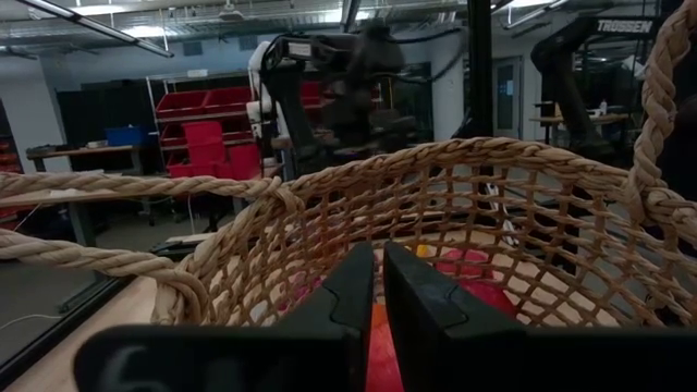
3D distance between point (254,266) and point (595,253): 0.174 m
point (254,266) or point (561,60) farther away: Point (561,60)
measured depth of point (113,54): 4.576 m
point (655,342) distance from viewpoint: 0.035 m
